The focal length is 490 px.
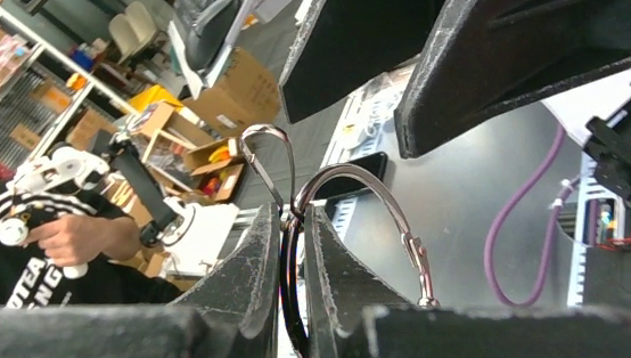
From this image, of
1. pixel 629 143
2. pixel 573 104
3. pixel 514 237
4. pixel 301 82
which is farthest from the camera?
pixel 514 237

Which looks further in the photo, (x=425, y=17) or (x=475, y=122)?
(x=425, y=17)

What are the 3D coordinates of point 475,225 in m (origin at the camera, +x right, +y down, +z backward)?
(0.199, 0.057, -0.621)

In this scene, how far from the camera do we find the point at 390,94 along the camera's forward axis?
0.876 m

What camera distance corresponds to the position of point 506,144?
0.661 m

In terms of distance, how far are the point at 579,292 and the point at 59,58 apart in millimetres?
3605

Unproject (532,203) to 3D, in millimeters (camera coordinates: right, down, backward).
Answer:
(254, 28, -584)

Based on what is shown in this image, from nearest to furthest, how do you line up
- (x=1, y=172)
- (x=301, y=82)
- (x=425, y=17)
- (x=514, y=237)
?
1. (x=301, y=82)
2. (x=425, y=17)
3. (x=514, y=237)
4. (x=1, y=172)

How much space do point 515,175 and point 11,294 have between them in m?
0.881

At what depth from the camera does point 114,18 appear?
5015 millimetres

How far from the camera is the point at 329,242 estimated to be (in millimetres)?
111

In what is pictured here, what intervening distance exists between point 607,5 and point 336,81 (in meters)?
0.080

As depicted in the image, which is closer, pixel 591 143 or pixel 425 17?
pixel 425 17

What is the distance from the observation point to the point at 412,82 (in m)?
0.115

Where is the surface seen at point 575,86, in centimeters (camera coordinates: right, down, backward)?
(7.2, -2.6, -13.6)

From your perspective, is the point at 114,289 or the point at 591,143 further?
the point at 114,289

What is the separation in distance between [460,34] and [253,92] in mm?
2959

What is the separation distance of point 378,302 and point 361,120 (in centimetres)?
82.9

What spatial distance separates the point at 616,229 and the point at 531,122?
0.196 m

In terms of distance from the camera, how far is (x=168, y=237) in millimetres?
936

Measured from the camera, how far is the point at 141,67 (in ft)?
15.915

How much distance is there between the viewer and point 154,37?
5.035 m

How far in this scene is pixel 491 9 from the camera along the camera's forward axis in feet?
0.379
